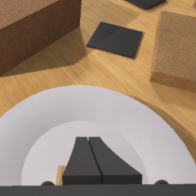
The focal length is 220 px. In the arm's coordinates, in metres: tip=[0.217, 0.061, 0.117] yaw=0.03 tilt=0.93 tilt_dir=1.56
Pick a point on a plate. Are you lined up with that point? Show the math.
Plate: pixel (69, 116)
Going straight down, the gripper lands at: (78, 187)
Gap right in the picture ≈ -0.006 m
Gap up in the picture ≈ 0.085 m
Picture right, in the arm's axes = (cos(yaw), sin(yaw)) = (cos(0.03), sin(0.03)) = (1.000, 0.030)
Picture up, in the arm's axes = (-sin(yaw), cos(yaw)) = (-0.030, 1.000)
Move = gap right × picture right + gap up × picture up = -0.006 × (1.000, 0.030) + 0.085 × (-0.030, 1.000) = (-0.009, 0.085) m
Goal = tip + move = (0.217, 0.061) + (-0.009, 0.085) = (0.208, 0.146) m
Length of the move = √((-0.009)² + 0.085²) = 0.085 m
Lined up (within 0.02 m)? 0.085 ≥ 0.02, so no
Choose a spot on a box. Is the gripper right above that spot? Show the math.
Box: pixel (6, 15)
Going straight down, the gripper lands at: (78, 187)
Gap right in the picture ≈ -0.088 m
Gap up in the picture ≈ 0.199 m
Picture right, in the arm's axes = (cos(yaw), sin(yaw)) = (cos(0.03), sin(0.03)) = (1.000, 0.030)
Picture up, in the arm's axes = (-sin(yaw), cos(yaw)) = (-0.030, 1.000)
Move = gap right × picture right + gap up × picture up = -0.088 × (1.000, 0.030) + 0.199 × (-0.030, 1.000) = (-0.094, 0.196) m
Goal = tip + move = (0.217, 0.061) + (-0.094, 0.196) = (0.123, 0.257) m
Length of the move = √((-0.094)² + 0.196²) = 0.217 m
Lined up (within 0.02 m)? 0.217 ≥ 0.02, so no
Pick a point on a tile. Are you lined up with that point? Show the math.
Tile: pixel (116, 39)
Going straight down, the gripper lands at: (78, 187)
Gap right in the picture ≈ 0.075 m
Gap up in the picture ≈ 0.243 m
Picture right, in the arm's axes = (cos(yaw), sin(yaw)) = (cos(0.03), sin(0.03)) = (1.000, 0.030)
Picture up, in the arm's axes = (-sin(yaw), cos(yaw)) = (-0.030, 1.000)
Move = gap right × picture right + gap up × picture up = 0.075 × (1.000, 0.030) + 0.243 × (-0.030, 1.000) = (0.068, 0.245) m
Goal = tip + move = (0.217, 0.061) + (0.068, 0.245) = (0.285, 0.306) m
Length of the move = √(0.068² + 0.245²) = 0.254 m
Lined up (within 0.02 m)? 0.254 ≥ 0.02, so no
